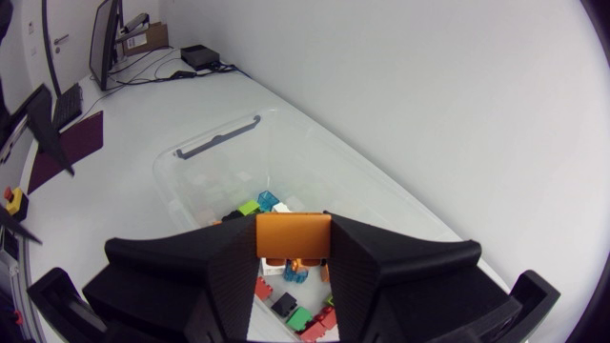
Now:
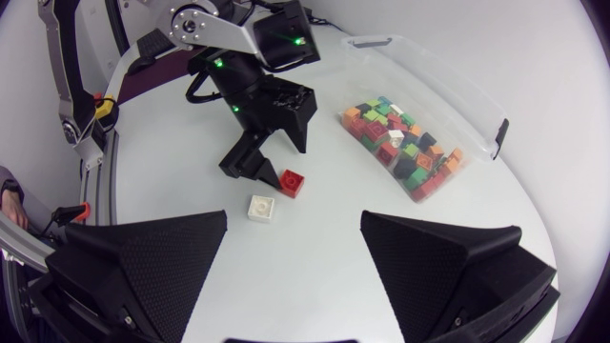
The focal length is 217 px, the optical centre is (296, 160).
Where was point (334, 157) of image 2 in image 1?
hidden
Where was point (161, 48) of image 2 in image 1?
[69, 115]
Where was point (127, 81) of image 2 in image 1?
[38, 161]
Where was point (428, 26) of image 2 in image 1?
[345, 64]
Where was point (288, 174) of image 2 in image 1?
hidden
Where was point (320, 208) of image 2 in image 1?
out of view
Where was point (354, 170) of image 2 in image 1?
hidden
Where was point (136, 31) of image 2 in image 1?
[67, 79]
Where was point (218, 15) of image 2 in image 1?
out of view
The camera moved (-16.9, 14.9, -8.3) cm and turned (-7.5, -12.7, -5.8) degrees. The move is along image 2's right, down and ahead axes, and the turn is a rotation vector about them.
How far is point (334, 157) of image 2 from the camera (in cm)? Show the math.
Match in image 1: hidden, so can't triangulate
Depth ≈ 38.4 cm
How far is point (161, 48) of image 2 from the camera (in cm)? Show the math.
Match in image 1: (69, 115)
Lens distortion: too large to triangulate
Depth ≈ 67.8 cm
